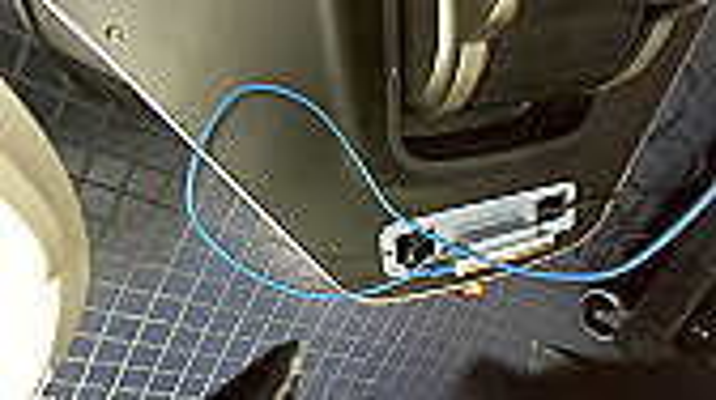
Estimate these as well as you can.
How far back from the lens is the spot at pixel column 675, row 334, in cm?

88.7

Tell me the distance from the viewpoint to the spot at pixel column 210, row 376. I need it in cm.

72.8

Compute the norm of the vector from the spot at pixel column 351, row 368 to the spot at pixel column 649, row 151. I need it in cm.

88.0

Report the point-to-point distance between the spot at pixel column 517, row 36 and the spot at pixel column 210, row 376. I need it in cm.

75.2

